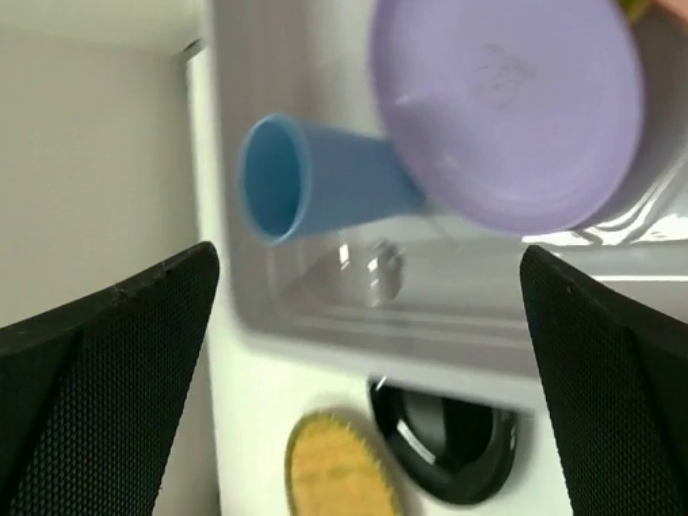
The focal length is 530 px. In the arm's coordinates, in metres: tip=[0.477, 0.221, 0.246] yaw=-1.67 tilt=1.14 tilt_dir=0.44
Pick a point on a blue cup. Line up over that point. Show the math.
Blue cup: at (312, 178)
Going straight down, the gripper lands at: (672, 228)
Gap right in the image ≈ -0.168 m
Gap up in the image ≈ 0.030 m
Image right, in the arm's axes = (cos(yaw), sin(yaw)) = (cos(-1.67), sin(-1.67)) = (-0.099, -0.995)
Image up, in the arm's axes = (-sin(yaw), cos(yaw)) = (0.995, -0.099)
Move = gap right · image right + gap up · image up = -0.168 · (-0.099, -0.995) + 0.030 · (0.995, -0.099) = (0.046, 0.164) m
New position = tip + move = (0.477, 0.221) + (0.046, 0.164) = (0.523, 0.385) m
Length of the move = √(0.046² + 0.164²) = 0.170 m
Lined up already (within 0.02 m)? 0.170 ≥ 0.02, so no
